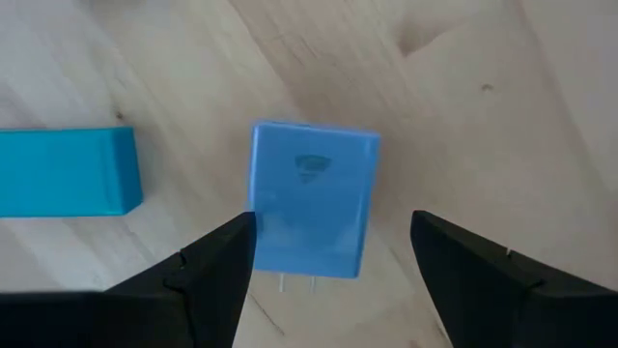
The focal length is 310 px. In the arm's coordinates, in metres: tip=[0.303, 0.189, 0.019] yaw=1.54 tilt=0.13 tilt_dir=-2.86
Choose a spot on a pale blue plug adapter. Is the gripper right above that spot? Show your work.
Pale blue plug adapter: pixel (312, 196)
Where the gripper would land: (338, 225)
Gap right in the image ~ -0.009 m
Gap up in the image ~ 0.011 m
Image right, in the arm's axes = (cos(yaw), sin(yaw)) = (cos(1.54), sin(1.54)) = (0.031, 1.000)
Image up, in the arm's axes = (-sin(yaw), cos(yaw)) = (-1.000, 0.031)
Move = gap right * image right + gap up * image up = -0.009 * (0.031, 1.000) + 0.011 * (-1.000, 0.031) = (-0.011, -0.009) m
Goal = tip + move = (0.303, 0.189) + (-0.011, -0.009) = (0.292, 0.180) m
Length of the move = sqrt((-0.011)**2 + (-0.009)**2) = 0.014 m
Lined up (within 0.02 m)? 0.014 < 0.02, so yes
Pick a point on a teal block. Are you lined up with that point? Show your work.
Teal block: pixel (67, 171)
Where the gripper would land: (338, 225)
Gap right in the image ~ -0.104 m
Gap up in the image ~ 0.016 m
Image right, in the arm's axes = (cos(yaw), sin(yaw)) = (cos(1.54), sin(1.54)) = (0.031, 1.000)
Image up, in the arm's axes = (-sin(yaw), cos(yaw)) = (-1.000, 0.031)
Move = gap right * image right + gap up * image up = -0.104 * (0.031, 1.000) + 0.016 * (-1.000, 0.031) = (-0.019, -0.104) m
Goal = tip + move = (0.303, 0.189) + (-0.019, -0.104) = (0.284, 0.085) m
Length of the move = sqrt((-0.019)**2 + (-0.104)**2) = 0.106 m
Lined up (within 0.02 m)? 0.106 >= 0.02, so no
